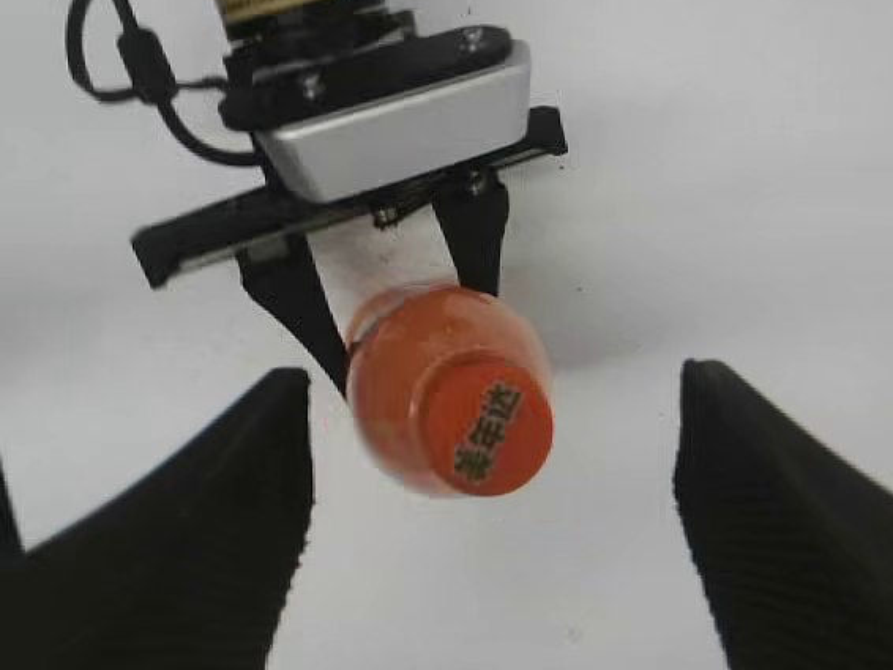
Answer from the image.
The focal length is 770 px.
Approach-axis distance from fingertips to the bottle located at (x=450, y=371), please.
about 0.052 m
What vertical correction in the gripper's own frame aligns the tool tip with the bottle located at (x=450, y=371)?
0.023 m down
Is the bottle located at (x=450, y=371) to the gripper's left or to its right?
left
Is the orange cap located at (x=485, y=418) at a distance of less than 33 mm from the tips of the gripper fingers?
no
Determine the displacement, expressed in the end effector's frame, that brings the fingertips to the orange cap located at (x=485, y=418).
0.003 m left; 0.028 m down; 0.040 m forward
